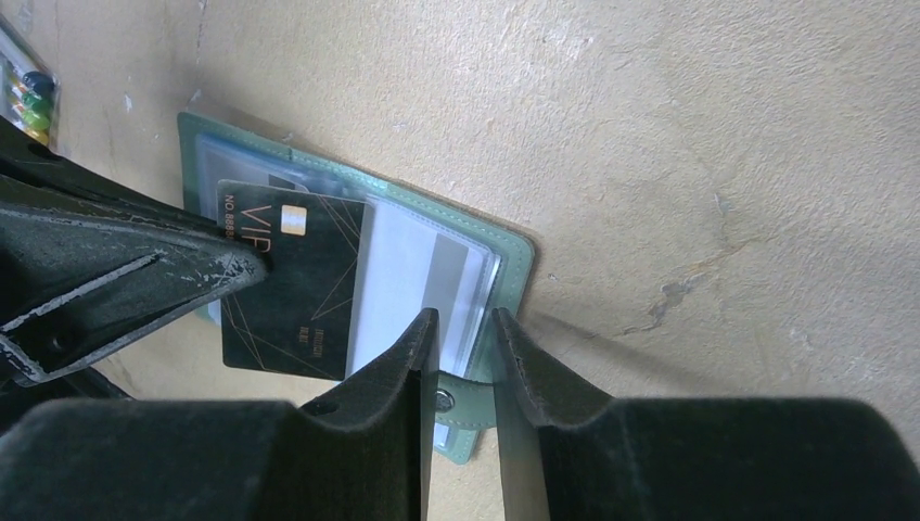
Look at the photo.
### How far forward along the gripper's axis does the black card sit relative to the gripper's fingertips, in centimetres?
The forward offset of the black card from the gripper's fingertips along the gripper's pointing direction is 2.0 centimeters.

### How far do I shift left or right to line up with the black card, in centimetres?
Compared with the fingertips, the black card sits off to the side by 7.1 centimeters left.

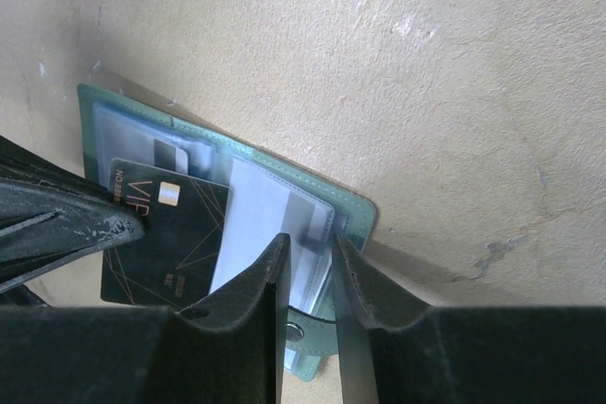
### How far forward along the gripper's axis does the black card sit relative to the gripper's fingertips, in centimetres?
The forward offset of the black card from the gripper's fingertips along the gripper's pointing direction is 1.0 centimeters.

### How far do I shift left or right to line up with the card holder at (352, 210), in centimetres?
Compared with the fingertips, the card holder at (352, 210) sits off to the side by 1.6 centimeters right.

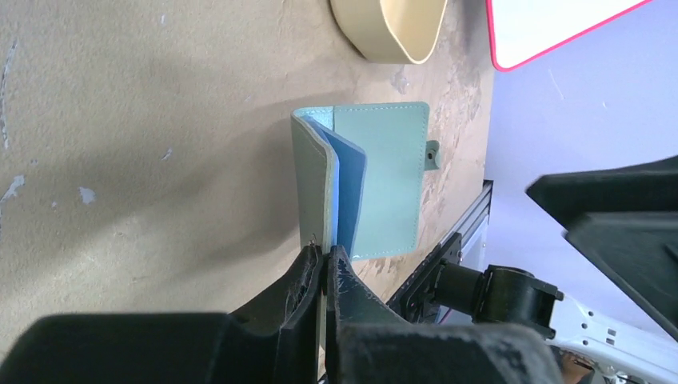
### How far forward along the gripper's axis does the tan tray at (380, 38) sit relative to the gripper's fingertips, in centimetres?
The forward offset of the tan tray from the gripper's fingertips along the gripper's pointing direction is 14.8 centimeters.

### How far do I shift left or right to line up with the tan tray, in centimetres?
Compared with the fingertips, the tan tray sits off to the side by 3.2 centimeters right.

